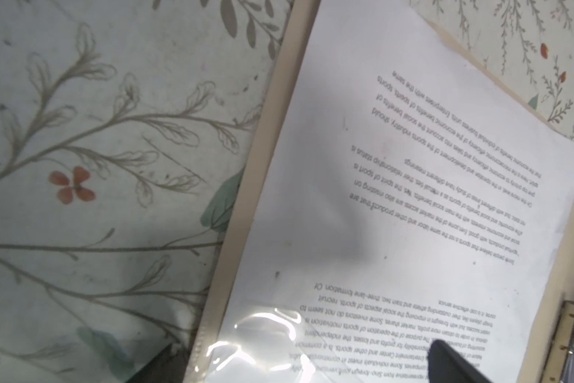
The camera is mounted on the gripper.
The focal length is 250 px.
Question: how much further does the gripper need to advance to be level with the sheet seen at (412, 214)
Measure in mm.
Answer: ~57mm

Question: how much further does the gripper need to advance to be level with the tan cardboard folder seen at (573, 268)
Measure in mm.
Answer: ~94mm

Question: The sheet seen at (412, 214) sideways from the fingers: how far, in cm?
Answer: 5.9cm to the right

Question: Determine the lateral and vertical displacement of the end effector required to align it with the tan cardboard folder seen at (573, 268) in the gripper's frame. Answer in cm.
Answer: 21.5cm to the right / 3.6cm down

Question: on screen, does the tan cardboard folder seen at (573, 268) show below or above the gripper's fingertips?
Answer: above

